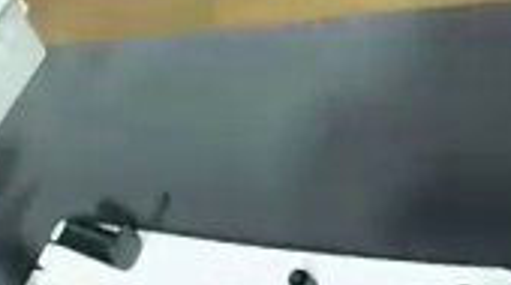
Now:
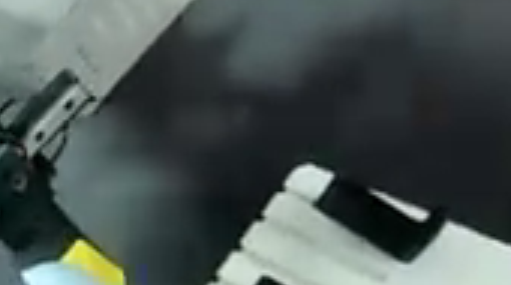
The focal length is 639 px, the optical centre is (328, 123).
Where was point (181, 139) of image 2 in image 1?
out of view
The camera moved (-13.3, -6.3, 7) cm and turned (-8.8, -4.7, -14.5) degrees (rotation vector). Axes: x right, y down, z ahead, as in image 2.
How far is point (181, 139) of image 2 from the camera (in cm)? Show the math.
In image 1: out of view, so can't triangulate
Depth ≈ 39.5 cm
